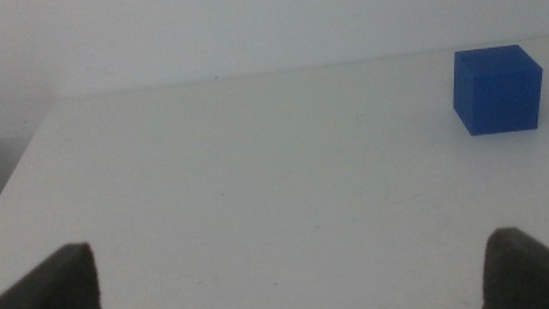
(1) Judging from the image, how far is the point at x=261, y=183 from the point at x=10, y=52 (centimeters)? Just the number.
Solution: 32.9
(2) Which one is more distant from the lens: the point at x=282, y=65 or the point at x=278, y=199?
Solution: point at x=282, y=65
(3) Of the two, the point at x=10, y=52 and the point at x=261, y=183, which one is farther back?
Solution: point at x=10, y=52
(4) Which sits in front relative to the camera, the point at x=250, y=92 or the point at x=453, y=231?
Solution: point at x=453, y=231
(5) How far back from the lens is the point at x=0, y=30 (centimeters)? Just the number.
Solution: 62.9
